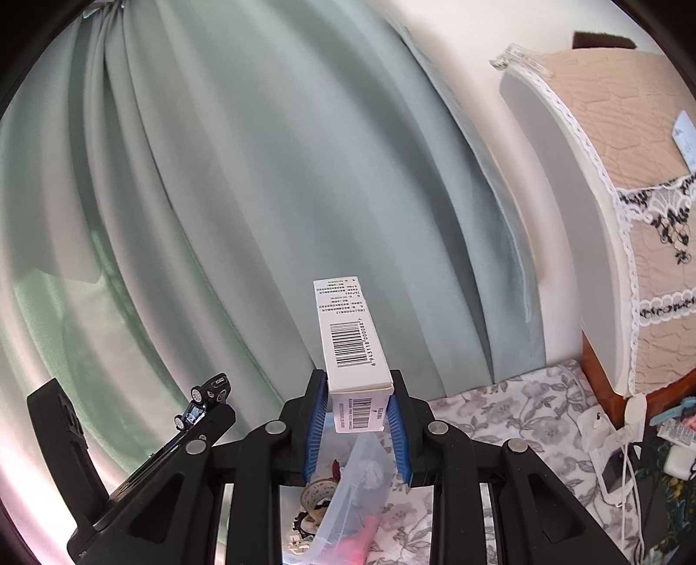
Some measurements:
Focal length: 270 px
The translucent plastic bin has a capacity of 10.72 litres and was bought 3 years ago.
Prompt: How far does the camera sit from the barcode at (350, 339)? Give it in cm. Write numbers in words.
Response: thirteen centimetres

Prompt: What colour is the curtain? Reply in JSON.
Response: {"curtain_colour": "pale grey-green"}

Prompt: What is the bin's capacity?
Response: The bin's capacity is 10.72 litres.

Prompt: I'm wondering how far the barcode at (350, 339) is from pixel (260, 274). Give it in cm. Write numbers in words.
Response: forty-five centimetres

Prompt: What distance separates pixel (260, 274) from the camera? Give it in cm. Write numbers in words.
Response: fifty-three centimetres

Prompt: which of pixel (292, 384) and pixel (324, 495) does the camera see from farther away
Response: pixel (292, 384)

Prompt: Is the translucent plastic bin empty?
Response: No, the bin has some items in it.

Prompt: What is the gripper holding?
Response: A white box with printed text

